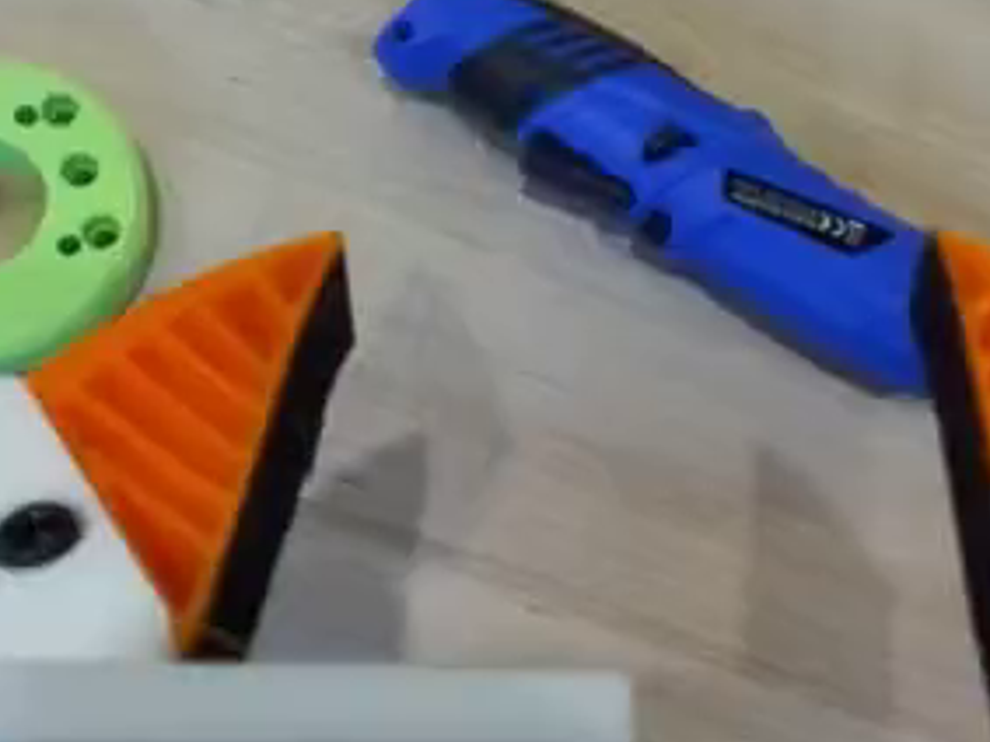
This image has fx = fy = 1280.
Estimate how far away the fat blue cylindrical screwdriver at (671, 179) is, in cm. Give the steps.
True size ≈ 5.1 cm
Opposite edges: (631, 246), (721, 100)
Size in pixels = √((721 - 631)² + (246 - 100)²) = 172 px
Depth = focal length × true size / size in pixels = 1280 × 5.1 / 172 = 38.0 cm
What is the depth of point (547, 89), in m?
0.375
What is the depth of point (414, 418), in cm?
36.9
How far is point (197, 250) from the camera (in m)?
0.373
